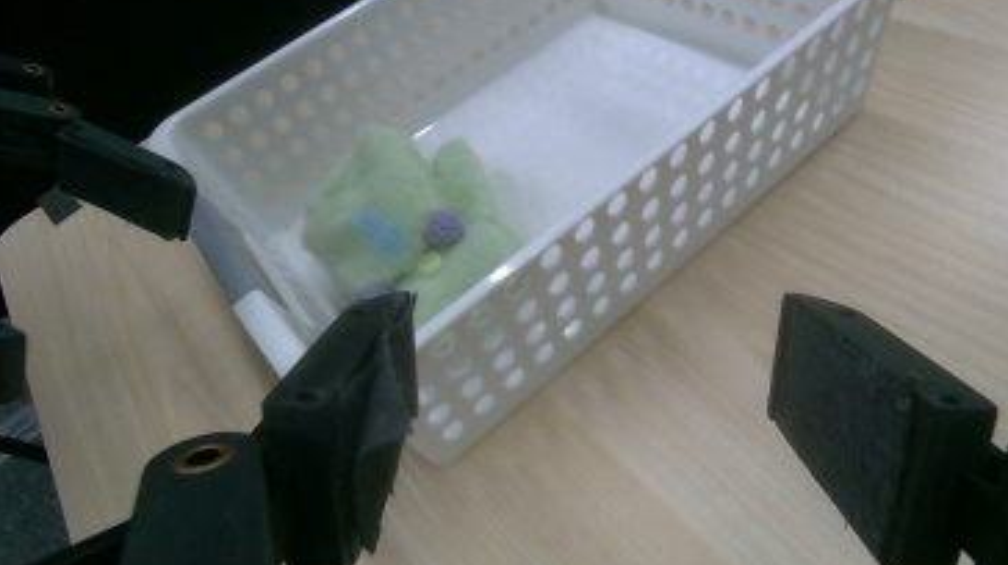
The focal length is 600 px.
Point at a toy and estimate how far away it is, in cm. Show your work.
Pixel: (408, 231)
Edge pixels: (333, 275), (478, 159)
Apparent span = √((478 - 333)² + (275 - 159)²) = 186 px
True span ≈ 8.4 cm
Depth = focal length · true span / apparent span = 600 · 8.4 / 186 = 27.1 cm
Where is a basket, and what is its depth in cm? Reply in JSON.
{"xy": [643, 81], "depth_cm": 35.0}
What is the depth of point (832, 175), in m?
0.275
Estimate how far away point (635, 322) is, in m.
0.255
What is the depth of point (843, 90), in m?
0.261
